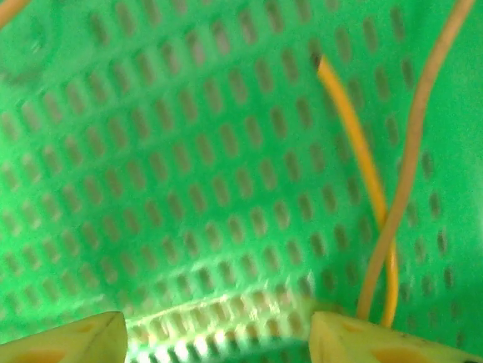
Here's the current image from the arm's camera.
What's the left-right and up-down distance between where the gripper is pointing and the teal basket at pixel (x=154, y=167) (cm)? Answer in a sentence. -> 1.7 centimeters left and 4.3 centimeters up should do it.
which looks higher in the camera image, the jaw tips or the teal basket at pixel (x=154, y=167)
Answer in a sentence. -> In the camera image, the teal basket at pixel (x=154, y=167) appears higher than the jaw tips.
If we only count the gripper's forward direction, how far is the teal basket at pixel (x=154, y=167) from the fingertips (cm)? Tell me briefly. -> Looks like 1.5 centimeters.
